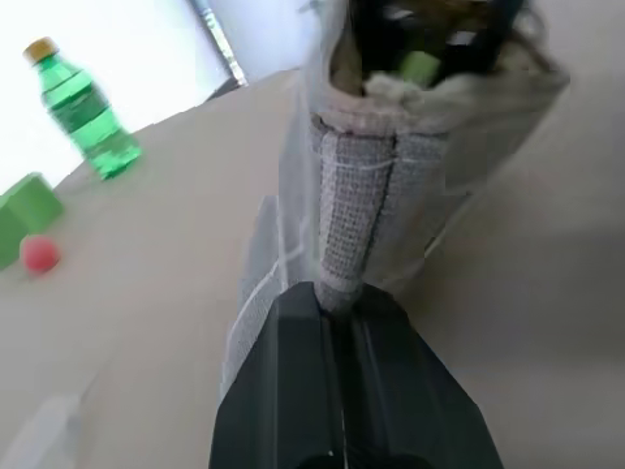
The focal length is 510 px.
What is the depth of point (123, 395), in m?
0.240
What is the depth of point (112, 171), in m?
0.637
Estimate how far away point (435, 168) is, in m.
0.066
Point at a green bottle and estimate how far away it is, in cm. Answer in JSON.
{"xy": [72, 95], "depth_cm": 57.4}
